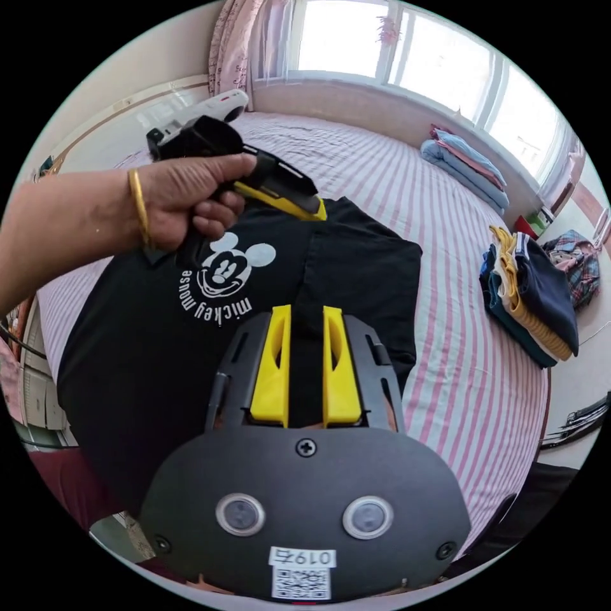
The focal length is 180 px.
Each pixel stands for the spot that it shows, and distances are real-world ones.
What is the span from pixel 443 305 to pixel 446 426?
0.16 metres

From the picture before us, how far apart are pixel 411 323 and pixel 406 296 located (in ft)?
0.11

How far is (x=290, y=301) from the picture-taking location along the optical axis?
19.1 cm

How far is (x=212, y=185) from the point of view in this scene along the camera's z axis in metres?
0.11

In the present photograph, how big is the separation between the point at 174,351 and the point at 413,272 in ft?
1.01

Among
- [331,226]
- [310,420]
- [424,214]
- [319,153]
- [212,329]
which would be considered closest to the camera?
[310,420]

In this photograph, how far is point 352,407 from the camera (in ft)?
0.20

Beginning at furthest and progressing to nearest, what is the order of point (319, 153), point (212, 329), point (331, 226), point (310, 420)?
point (319, 153)
point (331, 226)
point (212, 329)
point (310, 420)

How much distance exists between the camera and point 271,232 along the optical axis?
0.775 feet

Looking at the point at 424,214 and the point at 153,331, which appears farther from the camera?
the point at 424,214

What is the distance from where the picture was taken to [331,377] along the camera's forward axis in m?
0.07

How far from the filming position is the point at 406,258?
0.23m

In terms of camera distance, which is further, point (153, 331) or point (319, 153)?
point (319, 153)

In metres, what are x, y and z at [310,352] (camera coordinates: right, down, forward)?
(0.004, 0.043, 0.170)

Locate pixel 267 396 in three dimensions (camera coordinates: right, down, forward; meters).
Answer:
(-0.016, 0.035, 0.063)

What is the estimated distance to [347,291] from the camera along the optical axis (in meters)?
0.20

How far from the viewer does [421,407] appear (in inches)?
6.03

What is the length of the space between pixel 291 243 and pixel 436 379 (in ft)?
0.83

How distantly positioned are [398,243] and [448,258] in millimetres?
124

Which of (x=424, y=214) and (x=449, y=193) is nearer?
(x=424, y=214)

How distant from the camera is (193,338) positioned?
0.16 m

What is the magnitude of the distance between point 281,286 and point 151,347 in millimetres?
171

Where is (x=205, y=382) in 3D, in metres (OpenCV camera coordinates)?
(-0.099, 0.073, 0.147)
